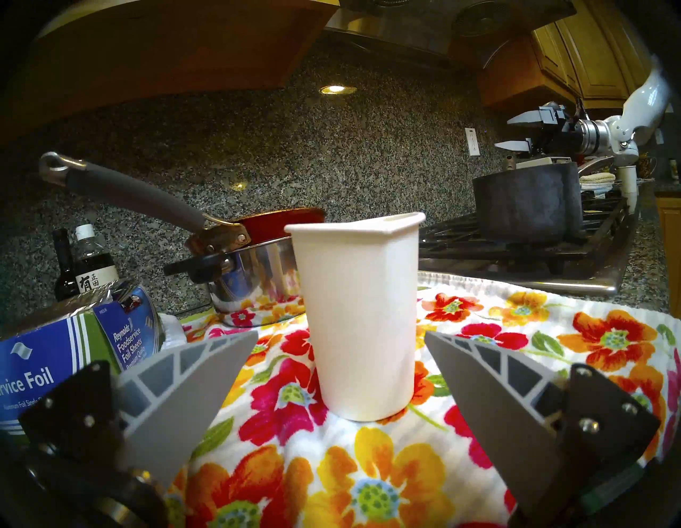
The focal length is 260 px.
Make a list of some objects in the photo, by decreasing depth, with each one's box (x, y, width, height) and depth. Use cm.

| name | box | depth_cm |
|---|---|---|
| white wall outlet | [464, 128, 16, 28] | 96.4 |
| soy sauce bottle | [75, 224, 44, 69] | 34.2 |
| stainless steel pot | [206, 237, 99, 90] | 31.0 |
| black cooking pot | [473, 162, 110, 82] | 28.5 |
| red frying pan | [39, 152, 286, 104] | 27.8 |
| black gas stove | [419, 191, 219, 105] | 22.9 |
| floral cloth | [166, 272, 515, 256] | 12.7 |
| white paper cup | [285, 212, 140, 209] | 11.1 |

